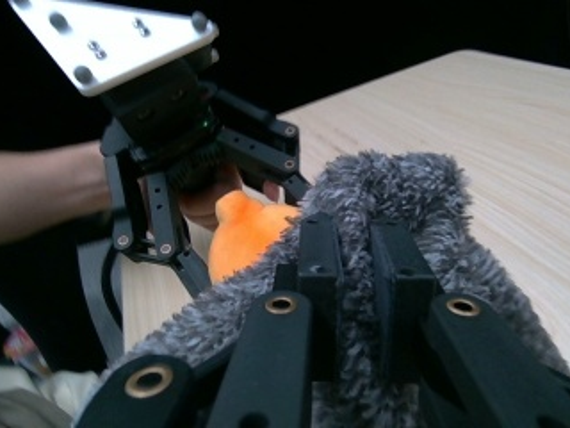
<question>What is the Euclidean distance between the point at (437, 98) and the point at (510, 163), in inches? Digits only.</question>
<answer>7.5</answer>
<question>What is the Euclidean distance between the point at (488, 66) and the point at (330, 304), in inches? Digits only.</question>
<answer>24.5</answer>
<question>What is the Euclidean distance between the point at (348, 248) and the point at (31, 225), in inches? Digits only.</question>
<answer>13.6</answer>
<question>The point at (31, 225): how much farther than the point at (353, 305), in inches? Digits only.</question>
<answer>10.3</answer>
<question>Could you estimate how far the point at (510, 163) is from the camera, in inches? Digits only.</question>
<answer>14.1</answer>
<question>depth from camera for the point at (348, 248)
Report lengths in inches. Digits only.</question>
<answer>3.6</answer>
<question>what is distance of the point at (437, 98) to the camera
Report lengths in inches. Digits only.</question>
<answer>20.3</answer>
